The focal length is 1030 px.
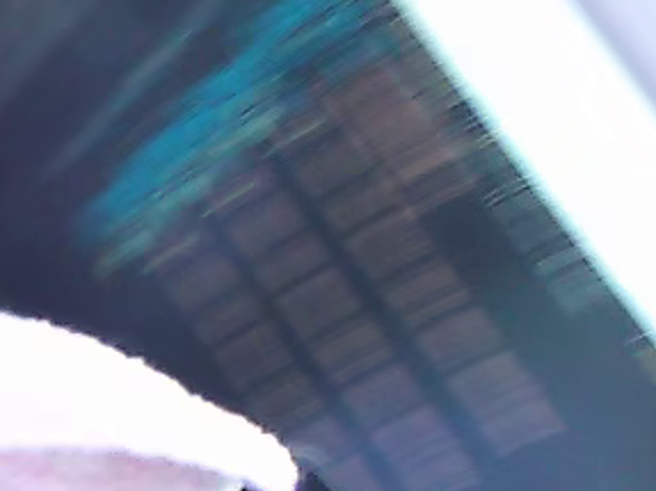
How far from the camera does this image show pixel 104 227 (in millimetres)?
368

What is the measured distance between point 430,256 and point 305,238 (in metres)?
0.042

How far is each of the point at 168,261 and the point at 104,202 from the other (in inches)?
1.30

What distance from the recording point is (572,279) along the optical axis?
0.307 meters

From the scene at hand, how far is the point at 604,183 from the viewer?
304 mm

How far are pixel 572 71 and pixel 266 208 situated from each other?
0.343ft

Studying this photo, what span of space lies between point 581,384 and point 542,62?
0.095 m

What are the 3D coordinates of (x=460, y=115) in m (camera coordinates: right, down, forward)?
(0.040, -0.039, 0.315)

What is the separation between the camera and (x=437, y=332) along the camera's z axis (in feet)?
1.062

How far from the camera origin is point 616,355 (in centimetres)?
30.3

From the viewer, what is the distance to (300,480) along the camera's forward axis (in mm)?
127

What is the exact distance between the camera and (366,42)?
12.72 inches

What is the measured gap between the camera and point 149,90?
354 millimetres

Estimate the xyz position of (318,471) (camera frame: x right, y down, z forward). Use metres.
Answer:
(-0.003, 0.076, 0.344)

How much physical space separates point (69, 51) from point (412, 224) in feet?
0.456

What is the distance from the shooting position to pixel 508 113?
1.019 ft

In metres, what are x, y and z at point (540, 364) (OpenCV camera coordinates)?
(0.063, 0.036, 0.311)

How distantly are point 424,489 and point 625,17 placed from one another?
0.157 m
